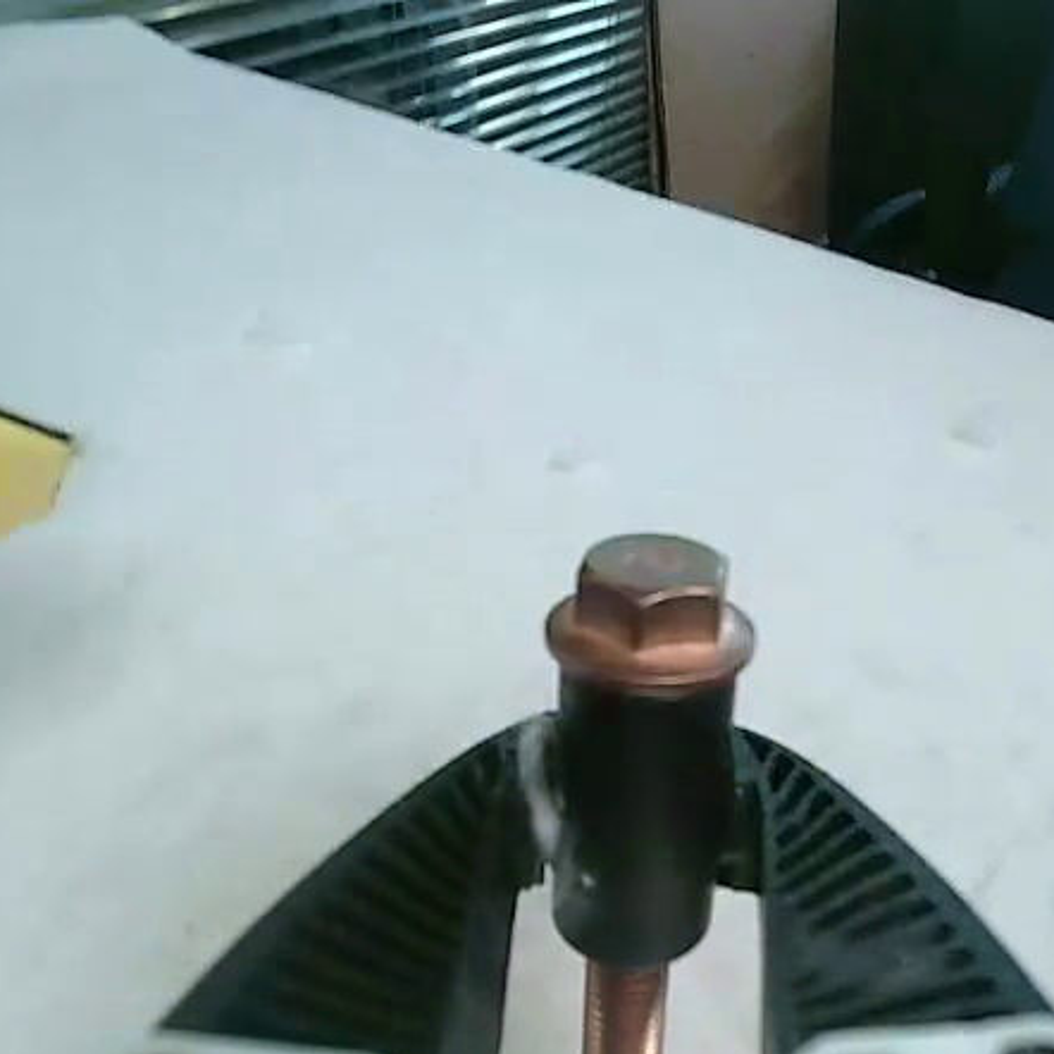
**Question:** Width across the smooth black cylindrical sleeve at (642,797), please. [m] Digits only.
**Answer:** 0.018

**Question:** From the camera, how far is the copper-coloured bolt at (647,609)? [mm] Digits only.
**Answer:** 106

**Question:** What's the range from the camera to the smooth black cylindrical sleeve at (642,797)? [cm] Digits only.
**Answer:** 11.5

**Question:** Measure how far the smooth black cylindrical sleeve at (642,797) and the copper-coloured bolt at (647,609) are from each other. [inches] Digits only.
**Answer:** 0.9

